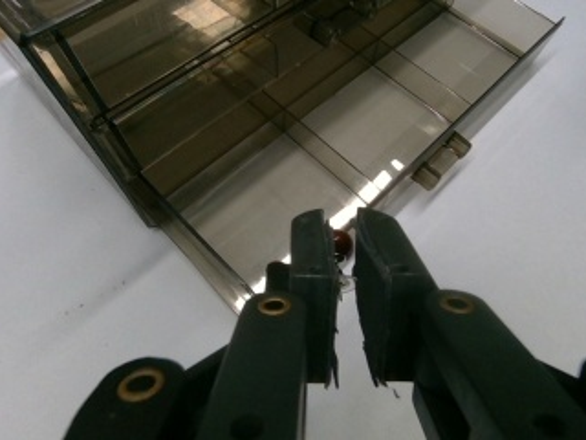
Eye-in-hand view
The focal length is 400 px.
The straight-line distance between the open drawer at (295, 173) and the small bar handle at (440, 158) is 6.8 cm.
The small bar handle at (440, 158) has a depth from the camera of 18.3 cm.
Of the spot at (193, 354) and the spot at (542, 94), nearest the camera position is the spot at (193, 354).
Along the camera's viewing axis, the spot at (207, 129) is 16.3 cm out.
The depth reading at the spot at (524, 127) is 21.4 cm.
